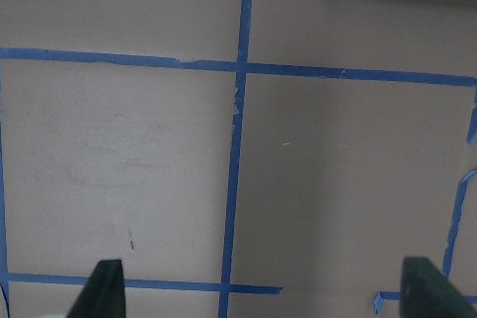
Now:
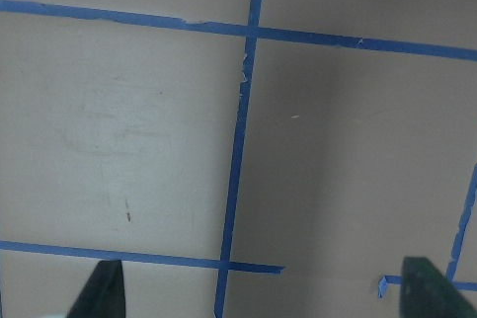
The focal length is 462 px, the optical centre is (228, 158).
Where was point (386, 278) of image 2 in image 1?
[381, 294]
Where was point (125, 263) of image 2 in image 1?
[129, 289]
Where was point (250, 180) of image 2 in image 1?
[246, 205]
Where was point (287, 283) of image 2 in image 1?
[287, 303]
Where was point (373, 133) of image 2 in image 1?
[360, 157]
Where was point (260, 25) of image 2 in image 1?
[248, 61]
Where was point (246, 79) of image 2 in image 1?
[238, 111]
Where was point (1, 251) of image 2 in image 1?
[11, 283]
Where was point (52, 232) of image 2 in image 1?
[60, 263]
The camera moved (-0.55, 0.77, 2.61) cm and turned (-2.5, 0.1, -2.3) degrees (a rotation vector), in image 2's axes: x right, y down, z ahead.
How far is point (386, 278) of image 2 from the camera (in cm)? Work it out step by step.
In image 1: (381, 294)
Lens distortion: small
With the camera's turn undone = (381, 294) rotated by (2.5, -0.1, 2.3) degrees = (373, 278)
Disparity in x = 373 - 386 = -13 px
Pixels from centre = 373 - 228 = 145 px
Depth = (focal length · move right - pixels from centre · move ahead) / disparity = (462 · (-0.55) - 145 · 2.61) / (-13) = (-254.1 - 378.45) / (-13) = -632.55 / (-13) = 48.7 cm
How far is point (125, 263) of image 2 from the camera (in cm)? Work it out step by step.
In image 1: (129, 289)
Lens distortion: small
With the camera's turn undone = (129, 289) rotated by (2.5, -0.1, 2.3) degrees = (125, 263)
Disparity in x = 125 - 125 = 0 px, too small to triangulate
Depth ≈ 48.0 cm
